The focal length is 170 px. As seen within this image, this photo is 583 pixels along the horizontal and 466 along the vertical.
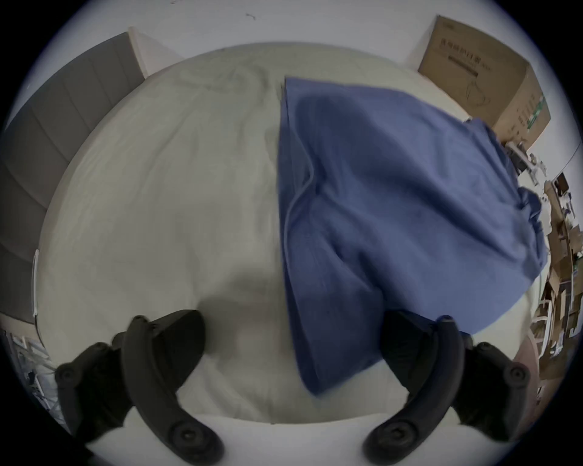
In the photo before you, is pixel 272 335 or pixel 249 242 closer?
pixel 272 335

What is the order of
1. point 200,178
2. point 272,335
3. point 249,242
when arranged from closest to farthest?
1. point 272,335
2. point 249,242
3. point 200,178

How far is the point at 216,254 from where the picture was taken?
5.18 inches

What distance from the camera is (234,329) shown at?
0.112 meters

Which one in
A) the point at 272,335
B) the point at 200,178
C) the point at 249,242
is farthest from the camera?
the point at 200,178

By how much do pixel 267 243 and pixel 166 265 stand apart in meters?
0.096

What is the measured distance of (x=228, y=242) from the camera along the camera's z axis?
134mm

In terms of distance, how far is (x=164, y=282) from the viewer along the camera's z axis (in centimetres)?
12.1

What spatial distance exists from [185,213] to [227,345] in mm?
122

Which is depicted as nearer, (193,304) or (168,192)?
(193,304)

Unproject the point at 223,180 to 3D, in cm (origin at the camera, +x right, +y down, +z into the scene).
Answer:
(-6.5, -5.1, 15.3)

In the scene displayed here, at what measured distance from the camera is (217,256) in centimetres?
13.1

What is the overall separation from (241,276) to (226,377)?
8.5 centimetres

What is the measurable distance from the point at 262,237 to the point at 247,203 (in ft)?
0.113

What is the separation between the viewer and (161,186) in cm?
15.4

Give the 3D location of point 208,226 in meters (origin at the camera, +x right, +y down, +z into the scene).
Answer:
(-0.072, -0.006, 0.140)

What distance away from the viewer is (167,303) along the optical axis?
11.5 cm

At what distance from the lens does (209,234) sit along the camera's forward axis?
0.451 feet

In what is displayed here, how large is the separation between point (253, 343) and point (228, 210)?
0.363 feet

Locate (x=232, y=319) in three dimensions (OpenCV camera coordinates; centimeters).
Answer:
(-4.4, 6.4, 11.4)

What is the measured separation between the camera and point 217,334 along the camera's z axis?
0.360 ft

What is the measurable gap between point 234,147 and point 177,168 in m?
0.070
